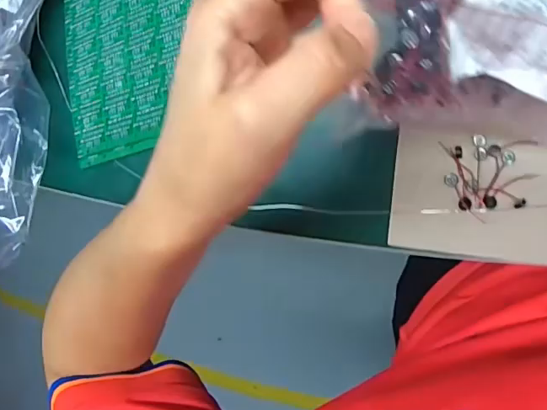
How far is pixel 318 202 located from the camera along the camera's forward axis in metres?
0.328

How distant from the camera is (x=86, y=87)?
37.3 centimetres

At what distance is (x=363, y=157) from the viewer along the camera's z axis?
318mm

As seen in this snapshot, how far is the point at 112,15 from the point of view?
356 millimetres

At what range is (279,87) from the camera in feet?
0.475

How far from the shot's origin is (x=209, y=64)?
6.18 inches

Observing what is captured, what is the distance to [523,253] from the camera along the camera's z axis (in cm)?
26.2
